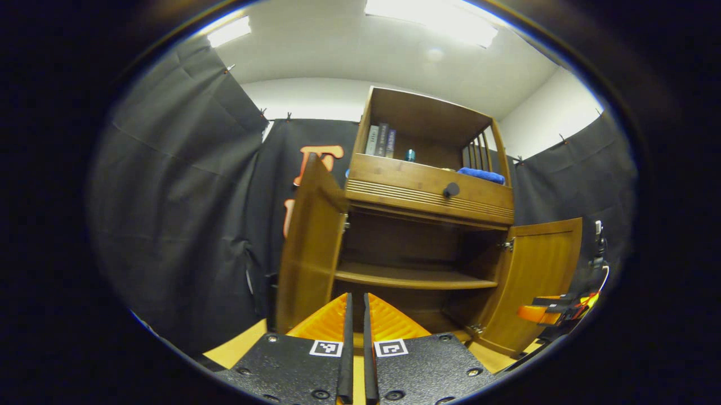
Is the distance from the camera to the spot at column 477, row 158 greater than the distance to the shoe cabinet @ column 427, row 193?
Yes

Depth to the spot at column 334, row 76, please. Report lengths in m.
1.694 m

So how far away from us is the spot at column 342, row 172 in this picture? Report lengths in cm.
101.1 cm

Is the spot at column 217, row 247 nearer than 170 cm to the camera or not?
Yes

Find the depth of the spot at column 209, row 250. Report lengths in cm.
66.1 cm

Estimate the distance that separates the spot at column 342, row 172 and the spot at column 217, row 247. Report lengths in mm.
862 mm

